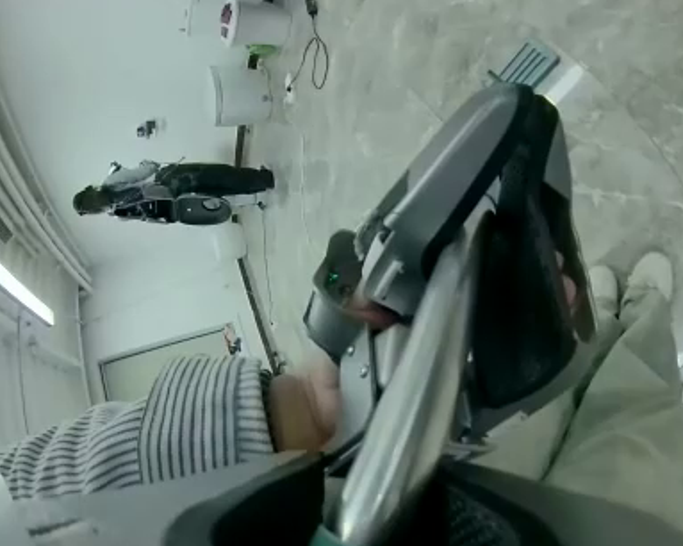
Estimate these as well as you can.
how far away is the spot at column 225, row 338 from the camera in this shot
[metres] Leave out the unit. 3.91
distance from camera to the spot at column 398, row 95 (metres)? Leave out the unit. 0.99
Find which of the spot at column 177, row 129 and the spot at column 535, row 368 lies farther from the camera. spot at column 177, row 129
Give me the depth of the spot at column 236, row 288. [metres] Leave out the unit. 4.07
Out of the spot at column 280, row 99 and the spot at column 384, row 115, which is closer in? spot at column 384, row 115
